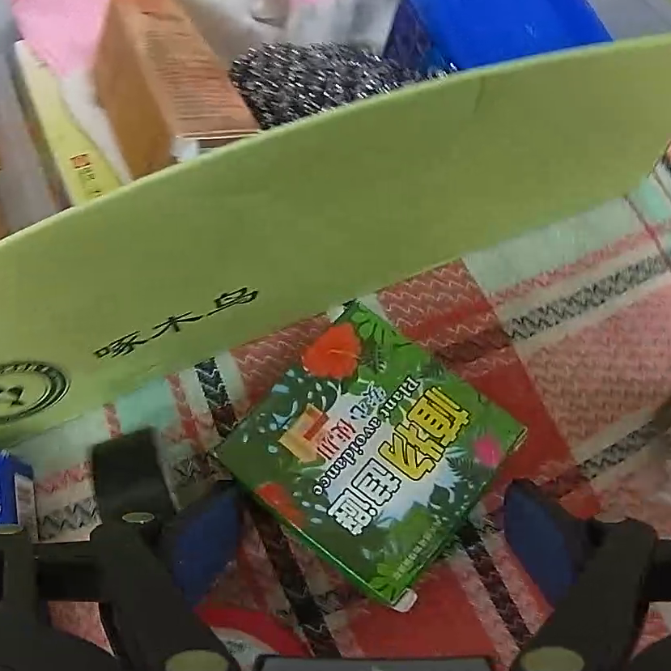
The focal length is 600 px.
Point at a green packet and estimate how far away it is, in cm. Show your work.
Location: (370, 448)
Edge pixels: (278, 382), (461, 522)
Span in pixels = √((461 - 278)² + (522 - 382)²) = 230 px
True span ≈ 6.0 cm
Depth = focal length · true span / span in pixels = 600 · 6.0 / 230 = 15.7 cm
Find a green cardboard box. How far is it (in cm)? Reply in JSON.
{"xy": [226, 247], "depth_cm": 13.2}
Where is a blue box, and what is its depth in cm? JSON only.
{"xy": [469, 13], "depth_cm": 14.4}
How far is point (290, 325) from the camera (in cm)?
18.7
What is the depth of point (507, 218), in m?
0.19
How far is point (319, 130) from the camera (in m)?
0.11
